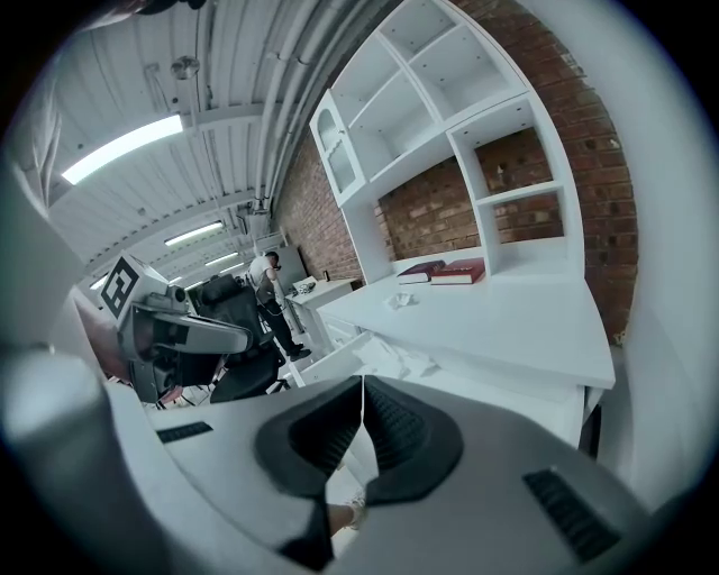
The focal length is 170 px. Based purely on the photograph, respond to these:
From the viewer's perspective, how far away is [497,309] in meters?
0.33

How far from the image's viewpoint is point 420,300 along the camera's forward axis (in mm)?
544

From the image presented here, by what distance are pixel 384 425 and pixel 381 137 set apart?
1166mm

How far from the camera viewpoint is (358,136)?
68.9cm

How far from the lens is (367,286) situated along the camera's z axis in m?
1.01

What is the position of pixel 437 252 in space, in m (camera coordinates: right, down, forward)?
(0.437, -0.222, 0.925)

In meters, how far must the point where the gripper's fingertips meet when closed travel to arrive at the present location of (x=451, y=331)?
0.30

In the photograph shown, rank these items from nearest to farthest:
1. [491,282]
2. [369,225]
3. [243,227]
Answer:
[491,282], [369,225], [243,227]

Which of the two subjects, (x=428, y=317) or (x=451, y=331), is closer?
(x=451, y=331)

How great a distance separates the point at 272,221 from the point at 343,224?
334.5 cm

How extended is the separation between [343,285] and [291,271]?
1.56 metres

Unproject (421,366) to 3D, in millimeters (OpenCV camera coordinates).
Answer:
(153, 196, 402)

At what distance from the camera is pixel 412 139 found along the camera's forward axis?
676mm

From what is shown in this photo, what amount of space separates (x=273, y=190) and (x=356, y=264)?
7.176 feet

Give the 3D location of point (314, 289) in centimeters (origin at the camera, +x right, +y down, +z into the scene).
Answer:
(-54.5, -1.4, 189.5)

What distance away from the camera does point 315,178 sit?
1.61m

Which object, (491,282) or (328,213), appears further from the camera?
(328,213)

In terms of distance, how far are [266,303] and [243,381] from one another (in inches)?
48.01

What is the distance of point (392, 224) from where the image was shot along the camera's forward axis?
1.11 m

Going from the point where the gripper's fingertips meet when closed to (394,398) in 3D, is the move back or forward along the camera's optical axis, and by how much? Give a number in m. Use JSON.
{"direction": "back", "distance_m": 0.034}

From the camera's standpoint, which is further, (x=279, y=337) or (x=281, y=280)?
(x=281, y=280)

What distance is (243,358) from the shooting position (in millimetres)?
1196

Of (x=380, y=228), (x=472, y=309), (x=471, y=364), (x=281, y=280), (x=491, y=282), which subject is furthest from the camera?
(x=281, y=280)

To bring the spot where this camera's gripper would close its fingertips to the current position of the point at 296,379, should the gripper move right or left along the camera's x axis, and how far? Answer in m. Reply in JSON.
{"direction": "left", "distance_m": 0.156}

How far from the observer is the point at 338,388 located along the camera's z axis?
0.09m

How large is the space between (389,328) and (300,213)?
241.7 centimetres

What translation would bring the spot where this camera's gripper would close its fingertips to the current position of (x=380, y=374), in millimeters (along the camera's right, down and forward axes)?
(58, 183, 342)
